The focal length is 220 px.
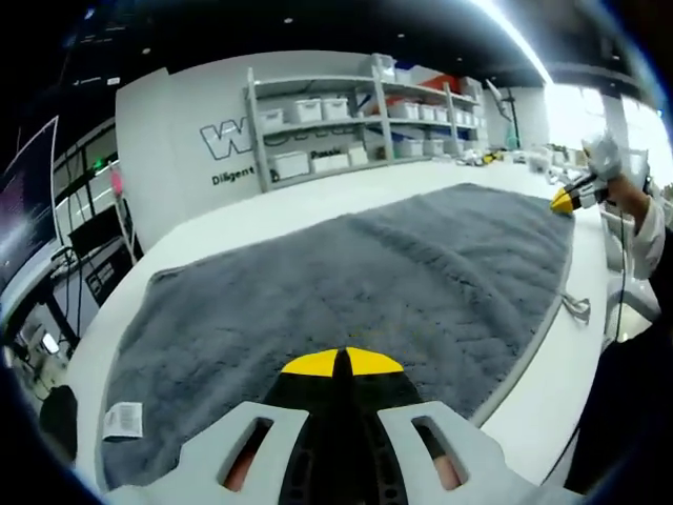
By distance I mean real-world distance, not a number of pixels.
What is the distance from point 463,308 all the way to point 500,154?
156.3cm

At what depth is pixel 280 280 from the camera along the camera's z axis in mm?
216

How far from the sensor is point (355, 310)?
0.158 metres

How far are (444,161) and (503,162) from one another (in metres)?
0.427

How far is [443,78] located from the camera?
325.8 centimetres

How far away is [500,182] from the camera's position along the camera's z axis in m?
0.526

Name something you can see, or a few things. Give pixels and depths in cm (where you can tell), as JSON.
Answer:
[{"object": "white label", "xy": [123, 419]}, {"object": "grey towel", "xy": [347, 289], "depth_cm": 18.4}, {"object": "white table", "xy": [547, 389]}]

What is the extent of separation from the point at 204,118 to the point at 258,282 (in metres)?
2.813

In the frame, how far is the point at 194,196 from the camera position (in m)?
2.169

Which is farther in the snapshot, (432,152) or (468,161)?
(432,152)

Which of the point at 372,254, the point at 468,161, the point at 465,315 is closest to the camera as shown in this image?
the point at 465,315

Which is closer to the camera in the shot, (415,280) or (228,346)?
(228,346)

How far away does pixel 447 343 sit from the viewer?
11.4cm

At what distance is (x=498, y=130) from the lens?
3.752 meters

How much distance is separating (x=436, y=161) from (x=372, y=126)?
2099 mm

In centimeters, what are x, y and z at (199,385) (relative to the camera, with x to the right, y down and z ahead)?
(-9.1, 8.6, 10.3)

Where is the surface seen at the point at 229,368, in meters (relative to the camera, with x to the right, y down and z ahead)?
(-0.072, 0.076, 0.118)

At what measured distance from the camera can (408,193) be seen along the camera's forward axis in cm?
50.4
